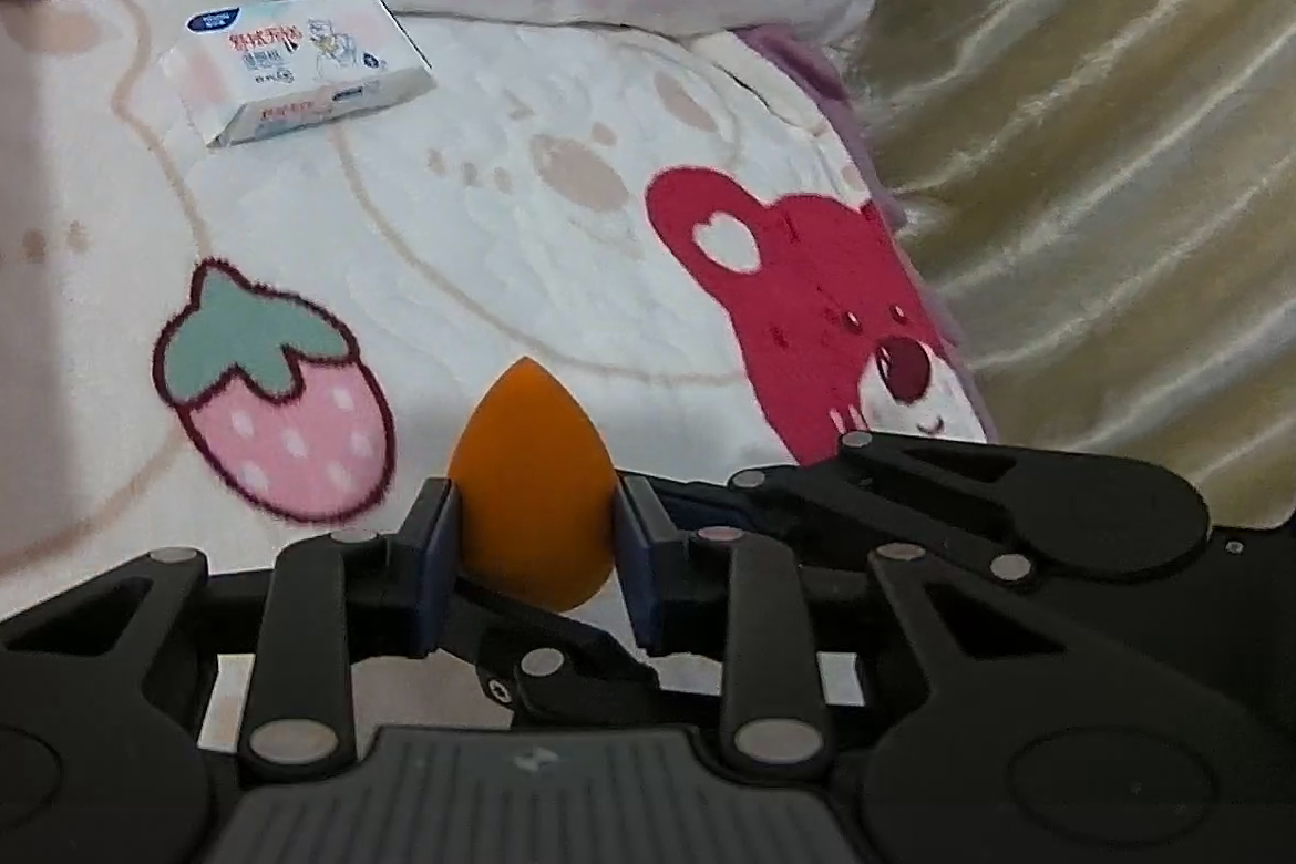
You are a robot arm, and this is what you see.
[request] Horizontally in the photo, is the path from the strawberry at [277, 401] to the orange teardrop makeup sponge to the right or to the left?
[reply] Right
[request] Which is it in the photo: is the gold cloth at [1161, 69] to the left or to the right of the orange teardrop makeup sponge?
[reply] Right
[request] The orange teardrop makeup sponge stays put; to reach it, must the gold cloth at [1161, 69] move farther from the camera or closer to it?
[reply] Closer
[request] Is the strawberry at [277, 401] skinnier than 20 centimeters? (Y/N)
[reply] Y
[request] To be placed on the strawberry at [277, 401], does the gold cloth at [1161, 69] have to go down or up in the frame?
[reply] Down
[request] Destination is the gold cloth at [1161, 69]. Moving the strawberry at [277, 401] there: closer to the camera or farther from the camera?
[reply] Farther
